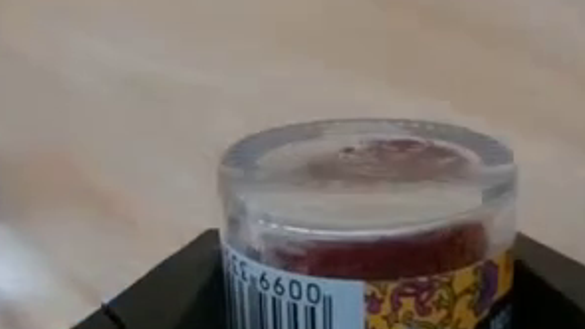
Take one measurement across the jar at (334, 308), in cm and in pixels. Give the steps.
Real span ≈ 3.7 cm
Edge pixels: (227, 308), (510, 308)
Span in the image = 510 − 227 = 283 px
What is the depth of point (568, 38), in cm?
16.5
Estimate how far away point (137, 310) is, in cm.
7.4
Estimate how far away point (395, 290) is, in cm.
7.4
